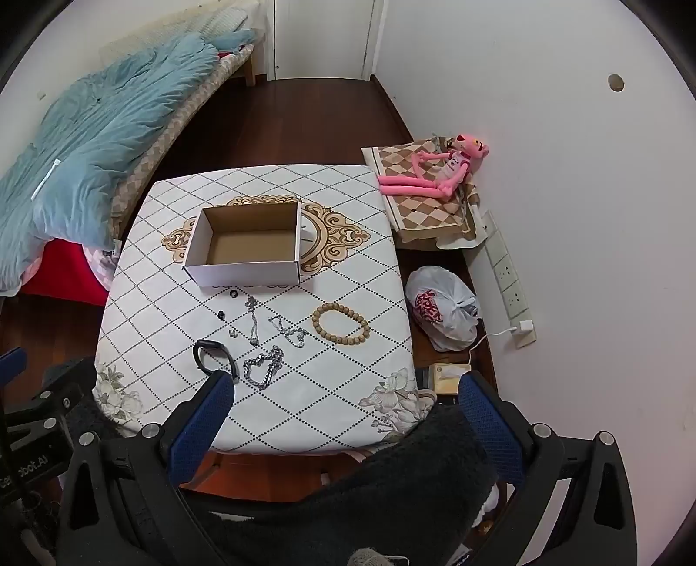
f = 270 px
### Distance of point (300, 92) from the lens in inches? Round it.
64

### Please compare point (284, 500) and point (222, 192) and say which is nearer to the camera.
point (222, 192)

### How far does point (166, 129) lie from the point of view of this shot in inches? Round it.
25

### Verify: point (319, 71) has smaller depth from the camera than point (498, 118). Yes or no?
No

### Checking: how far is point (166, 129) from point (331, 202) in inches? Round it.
28

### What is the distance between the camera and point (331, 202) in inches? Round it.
20

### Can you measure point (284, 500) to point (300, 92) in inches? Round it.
95

